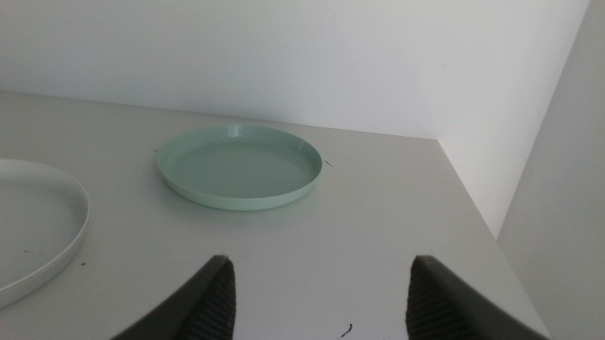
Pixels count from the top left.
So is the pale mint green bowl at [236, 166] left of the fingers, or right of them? left
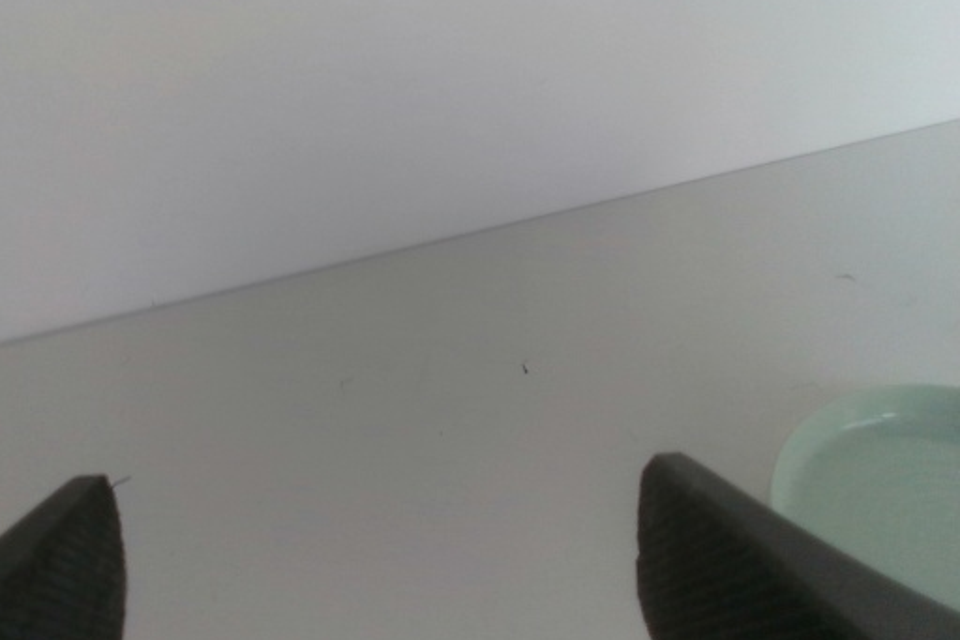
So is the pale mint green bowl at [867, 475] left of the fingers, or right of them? right
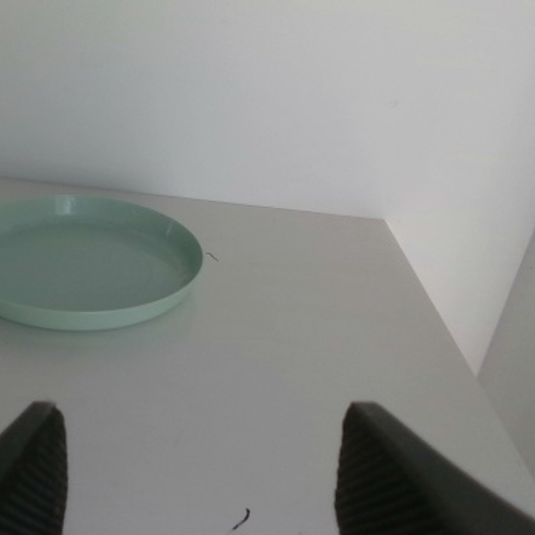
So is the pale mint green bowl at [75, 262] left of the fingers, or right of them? left
